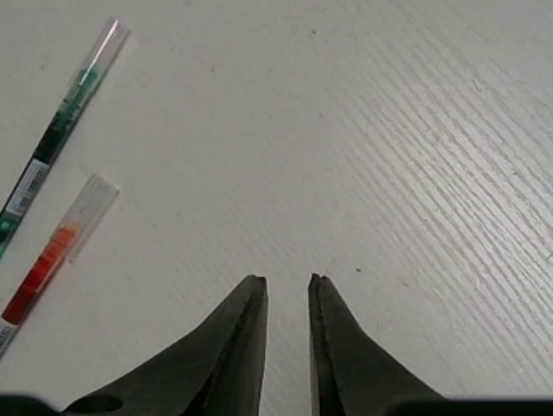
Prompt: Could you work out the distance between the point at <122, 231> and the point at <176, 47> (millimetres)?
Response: Approximately 98 millimetres.

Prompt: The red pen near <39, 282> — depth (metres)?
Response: Estimated at 0.316 metres.

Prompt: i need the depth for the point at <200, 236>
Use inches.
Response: It's roughly 11.9 inches from the lens.

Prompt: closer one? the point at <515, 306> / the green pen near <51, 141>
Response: Closer: the point at <515, 306>

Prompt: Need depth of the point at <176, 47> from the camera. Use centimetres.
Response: 32.7 centimetres.

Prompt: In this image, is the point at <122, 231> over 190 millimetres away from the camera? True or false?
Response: True

